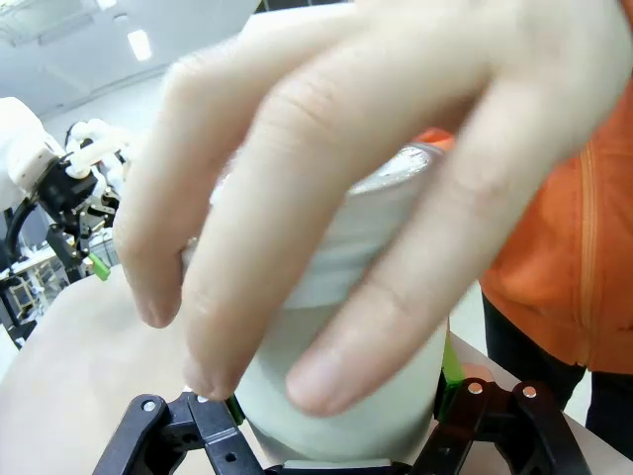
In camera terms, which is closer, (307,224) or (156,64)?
(307,224)

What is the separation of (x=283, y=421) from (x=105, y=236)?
2.16 metres

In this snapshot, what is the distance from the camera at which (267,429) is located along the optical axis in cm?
9.7

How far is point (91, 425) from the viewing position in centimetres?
28.2

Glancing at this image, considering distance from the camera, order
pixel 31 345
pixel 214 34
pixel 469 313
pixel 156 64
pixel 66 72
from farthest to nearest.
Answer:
pixel 156 64 → pixel 214 34 → pixel 66 72 → pixel 469 313 → pixel 31 345

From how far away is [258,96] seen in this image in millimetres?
67

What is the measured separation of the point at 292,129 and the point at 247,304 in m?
0.03

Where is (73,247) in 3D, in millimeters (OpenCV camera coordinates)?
(-321, 3, 402)

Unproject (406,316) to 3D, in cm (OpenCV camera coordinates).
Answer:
(1.6, 1.3, 6.2)

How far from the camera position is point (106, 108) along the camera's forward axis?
519.0cm

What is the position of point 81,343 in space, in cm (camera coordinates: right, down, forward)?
(-35.9, 15.0, 45.6)

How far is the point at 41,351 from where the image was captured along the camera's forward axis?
45.9cm

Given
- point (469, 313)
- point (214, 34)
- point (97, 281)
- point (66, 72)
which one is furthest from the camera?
point (214, 34)

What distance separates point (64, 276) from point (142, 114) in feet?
14.68

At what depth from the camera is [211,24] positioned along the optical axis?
3.94m

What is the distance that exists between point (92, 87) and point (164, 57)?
1299 mm

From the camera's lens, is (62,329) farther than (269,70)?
Yes

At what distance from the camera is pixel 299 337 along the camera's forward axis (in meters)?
0.08

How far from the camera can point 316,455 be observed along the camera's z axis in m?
0.09

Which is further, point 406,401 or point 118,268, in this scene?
point 118,268

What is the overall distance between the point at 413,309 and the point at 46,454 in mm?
391

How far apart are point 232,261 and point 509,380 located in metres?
0.25

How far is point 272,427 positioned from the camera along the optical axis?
0.09 m
